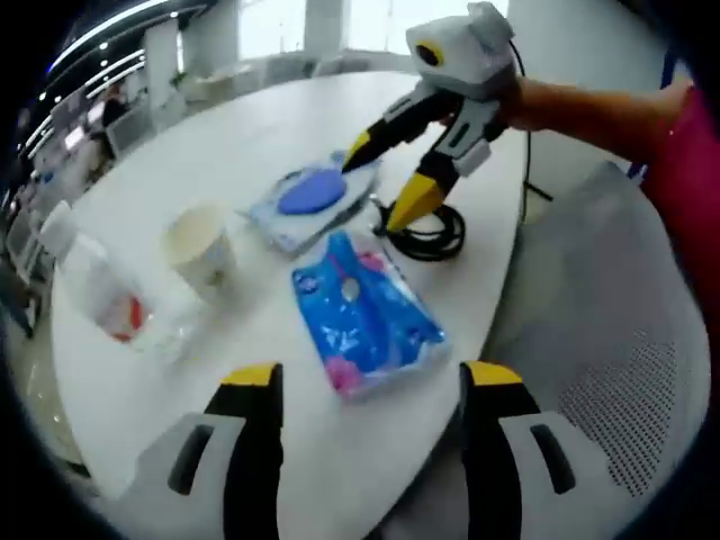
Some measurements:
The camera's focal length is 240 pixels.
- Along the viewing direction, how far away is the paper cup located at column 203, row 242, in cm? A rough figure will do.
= 15
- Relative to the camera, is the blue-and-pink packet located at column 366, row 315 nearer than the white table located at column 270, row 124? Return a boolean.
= True
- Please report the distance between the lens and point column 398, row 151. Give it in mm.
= 428
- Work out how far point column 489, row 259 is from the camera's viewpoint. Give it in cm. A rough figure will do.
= 27
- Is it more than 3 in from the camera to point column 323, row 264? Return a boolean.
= True
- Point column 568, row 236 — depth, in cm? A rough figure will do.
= 21
